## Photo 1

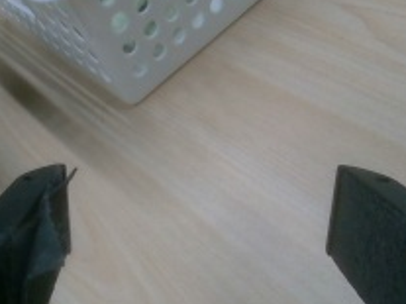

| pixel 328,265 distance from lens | 0.168 metres |
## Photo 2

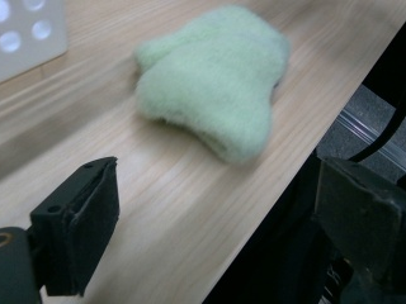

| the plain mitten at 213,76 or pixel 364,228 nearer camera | Pixel 364,228 |
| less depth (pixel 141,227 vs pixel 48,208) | Pixel 48,208 |
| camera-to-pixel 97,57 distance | 0.153 metres |
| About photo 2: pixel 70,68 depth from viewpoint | 0.145 metres |
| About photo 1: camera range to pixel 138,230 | 0.197 metres |
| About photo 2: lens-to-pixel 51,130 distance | 0.125 metres |
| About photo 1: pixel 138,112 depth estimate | 0.243 metres |
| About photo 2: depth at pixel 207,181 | 0.134 metres |
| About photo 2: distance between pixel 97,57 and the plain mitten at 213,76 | 0.071 metres |
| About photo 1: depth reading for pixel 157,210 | 0.201 metres |
